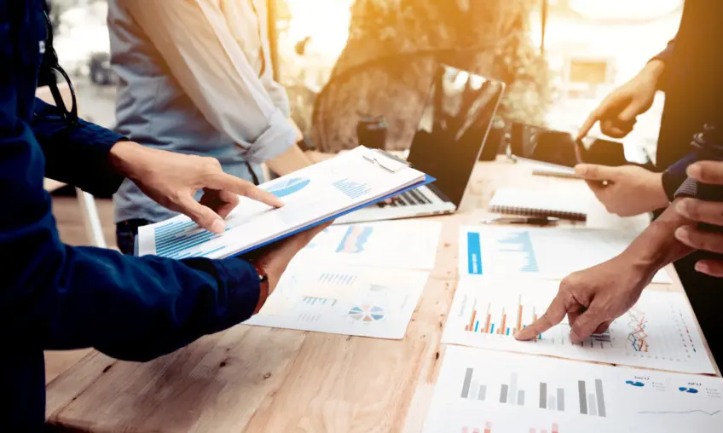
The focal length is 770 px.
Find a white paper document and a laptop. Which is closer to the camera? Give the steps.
White paper document: at (289, 218), depth: about 75.3 cm
Laptop: at (443, 145), depth: about 119.9 cm
Comparison: 75.3 < 119.9
Closer: white paper document
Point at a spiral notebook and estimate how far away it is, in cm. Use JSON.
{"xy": [539, 204], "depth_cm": 109.9}
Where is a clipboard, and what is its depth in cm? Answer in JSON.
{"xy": [369, 157], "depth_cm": 86.1}
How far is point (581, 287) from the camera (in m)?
0.76
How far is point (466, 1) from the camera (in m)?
1.67
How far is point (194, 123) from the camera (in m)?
1.05
